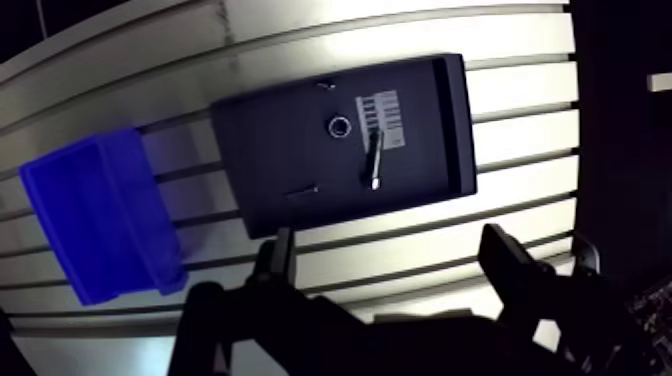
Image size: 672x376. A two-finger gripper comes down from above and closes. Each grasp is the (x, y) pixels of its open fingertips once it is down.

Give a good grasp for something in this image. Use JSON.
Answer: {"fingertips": [[71, 116], [82, 172]]}

